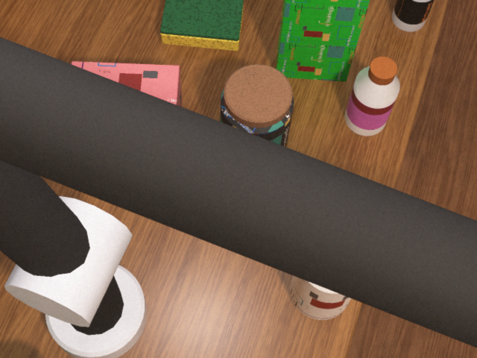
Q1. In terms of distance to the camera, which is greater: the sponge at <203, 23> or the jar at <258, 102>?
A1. the sponge

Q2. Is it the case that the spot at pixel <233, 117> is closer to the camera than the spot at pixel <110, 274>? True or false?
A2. false

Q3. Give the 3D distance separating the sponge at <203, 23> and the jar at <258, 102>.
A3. 7.6 in

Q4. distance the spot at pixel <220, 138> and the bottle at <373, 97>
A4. 19.6 in

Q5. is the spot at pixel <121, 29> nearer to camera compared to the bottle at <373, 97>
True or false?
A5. false

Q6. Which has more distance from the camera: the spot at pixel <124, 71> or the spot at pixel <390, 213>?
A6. the spot at pixel <124, 71>

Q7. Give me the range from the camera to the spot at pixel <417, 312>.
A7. 14.1 in

